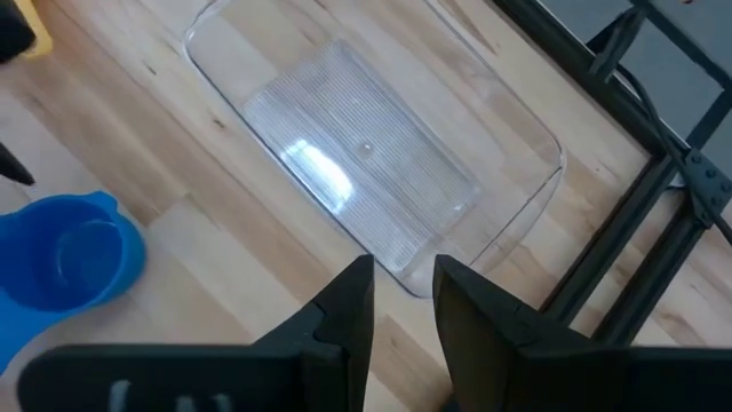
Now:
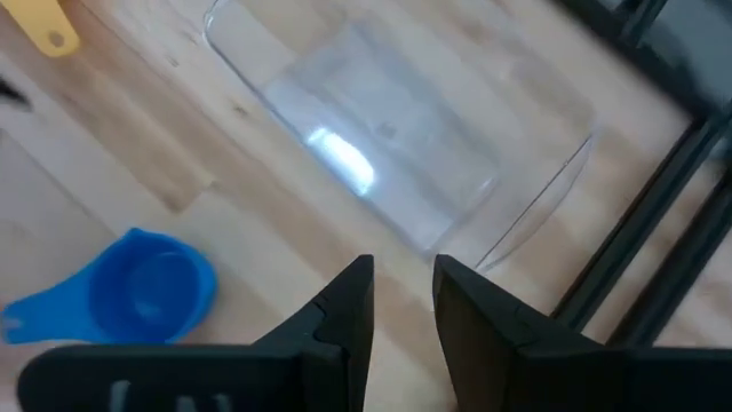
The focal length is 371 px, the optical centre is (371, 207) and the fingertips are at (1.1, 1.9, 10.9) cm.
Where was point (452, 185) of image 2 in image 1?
[426, 206]
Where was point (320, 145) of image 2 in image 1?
[297, 159]
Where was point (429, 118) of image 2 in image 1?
[407, 139]
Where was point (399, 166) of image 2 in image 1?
[375, 183]
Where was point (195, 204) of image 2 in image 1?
[166, 214]
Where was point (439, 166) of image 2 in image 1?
[415, 186]
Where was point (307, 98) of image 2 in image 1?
[287, 112]
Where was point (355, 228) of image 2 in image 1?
[324, 240]
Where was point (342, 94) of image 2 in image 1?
[323, 111]
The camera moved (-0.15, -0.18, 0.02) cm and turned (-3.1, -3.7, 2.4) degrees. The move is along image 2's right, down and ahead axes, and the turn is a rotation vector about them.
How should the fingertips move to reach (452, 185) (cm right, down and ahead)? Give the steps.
Match in image 1: (426, 206)
Lens distortion: small
Without the rotation = (426, 206) rotated by (3.1, 3.7, -2.4) degrees = (450, 183)
Disparity in x = 450 − 452 = -2 px, too small to triangulate
Depth ≈ 33.5 cm
Right of the camera = (x − centre x) × depth / focal length = (452 − 371) × 33.5 / 371 = 7.3 cm
Down from the camera = (y − centre y) × depth / focal length = (185 − 207) × 33.5 / 371 = -2.0 cm
Offset = (right, down, depth) − fingertips = (7.3, -2.0, 33.5) − (1.1, 1.9, 10.9) = (6.2, -3.9, 22.6) cm
Would the fingertips close on that exact spot? no
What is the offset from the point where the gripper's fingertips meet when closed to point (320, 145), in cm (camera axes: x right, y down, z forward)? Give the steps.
Match in image 1: (297, 159)
Lens distortion: small
Without the rotation = (297, 159) rotated by (3.1, 3.7, -2.4) degrees = (319, 142)
Disparity in y = 142 − 145 = -3 px, too small to triangulate
Depth ≈ 32.9 cm
Right of the camera = (x − centre x) × depth / focal length = (320 − 371) × 32.9 / 371 = -4.5 cm
Down from the camera = (y − centre y) × depth / focal length = (145 − 207) × 32.9 / 371 = -5.5 cm
Offset = (right, down, depth) − fingertips = (-4.5, -5.5, 32.9) − (1.1, 1.9, 10.9) = (-5.6, -7.4, 22.0) cm
Would the fingertips close on that exact spot? no
